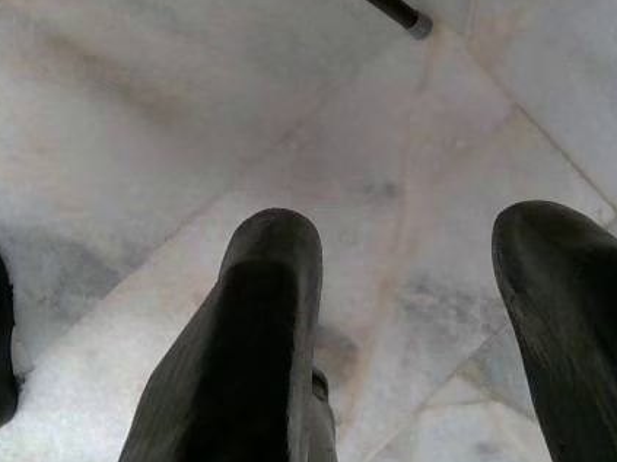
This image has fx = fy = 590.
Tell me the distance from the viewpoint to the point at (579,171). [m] 0.65
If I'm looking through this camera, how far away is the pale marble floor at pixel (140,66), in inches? 25
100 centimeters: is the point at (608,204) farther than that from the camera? no
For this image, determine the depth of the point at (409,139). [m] 0.63
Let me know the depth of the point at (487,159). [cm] 64
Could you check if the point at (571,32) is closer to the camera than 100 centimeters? yes
